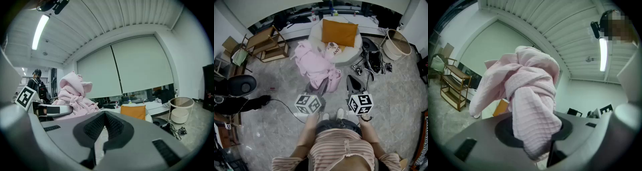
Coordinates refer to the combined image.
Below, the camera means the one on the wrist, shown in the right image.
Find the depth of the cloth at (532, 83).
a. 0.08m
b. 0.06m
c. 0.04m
a.
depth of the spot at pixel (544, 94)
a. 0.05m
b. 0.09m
b.
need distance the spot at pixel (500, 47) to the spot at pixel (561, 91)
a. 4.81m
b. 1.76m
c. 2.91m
c.
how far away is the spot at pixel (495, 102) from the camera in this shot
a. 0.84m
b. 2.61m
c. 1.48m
a.
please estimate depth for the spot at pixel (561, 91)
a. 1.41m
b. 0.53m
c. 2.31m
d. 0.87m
c.
